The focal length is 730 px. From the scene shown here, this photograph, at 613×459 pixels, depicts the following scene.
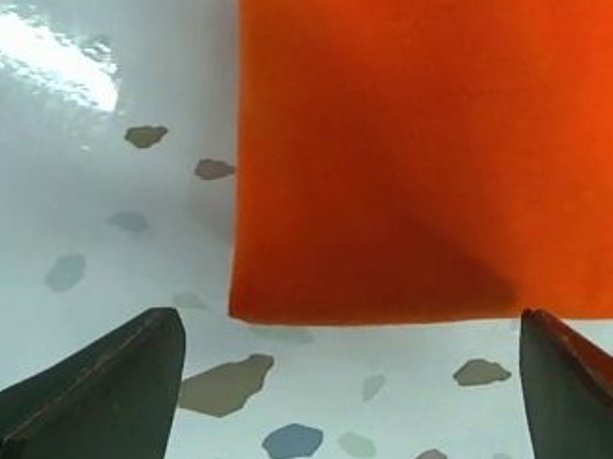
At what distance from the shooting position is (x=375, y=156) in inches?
5.73

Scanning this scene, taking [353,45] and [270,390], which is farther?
[270,390]

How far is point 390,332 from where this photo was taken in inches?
7.37

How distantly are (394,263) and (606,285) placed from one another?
0.180 ft

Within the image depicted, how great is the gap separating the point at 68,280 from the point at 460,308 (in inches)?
3.59

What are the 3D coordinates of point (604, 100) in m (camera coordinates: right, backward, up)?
(0.065, -0.152, 0.028)

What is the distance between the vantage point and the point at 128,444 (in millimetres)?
122

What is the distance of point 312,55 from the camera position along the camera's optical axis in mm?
139

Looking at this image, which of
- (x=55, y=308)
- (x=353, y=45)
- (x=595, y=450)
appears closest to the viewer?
(x=595, y=450)

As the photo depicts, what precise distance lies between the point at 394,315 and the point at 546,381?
0.043m

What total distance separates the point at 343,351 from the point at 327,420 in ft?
0.071

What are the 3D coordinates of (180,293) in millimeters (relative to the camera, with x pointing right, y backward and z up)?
(-30, -180, -15)

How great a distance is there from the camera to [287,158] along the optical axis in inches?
5.64

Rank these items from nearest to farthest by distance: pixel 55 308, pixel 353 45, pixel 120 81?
pixel 353 45, pixel 120 81, pixel 55 308

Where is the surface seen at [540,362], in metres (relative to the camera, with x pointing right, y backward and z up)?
(0.042, -0.128, -0.024)

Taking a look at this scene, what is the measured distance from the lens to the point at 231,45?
15.7 cm

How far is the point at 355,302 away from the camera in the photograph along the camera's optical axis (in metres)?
0.155

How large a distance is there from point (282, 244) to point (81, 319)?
0.063 meters

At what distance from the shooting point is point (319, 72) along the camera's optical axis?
0.457ft

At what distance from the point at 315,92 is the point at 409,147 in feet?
0.072

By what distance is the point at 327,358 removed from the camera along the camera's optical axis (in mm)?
190

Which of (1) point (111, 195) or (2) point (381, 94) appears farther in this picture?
(1) point (111, 195)

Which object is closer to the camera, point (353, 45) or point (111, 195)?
point (353, 45)
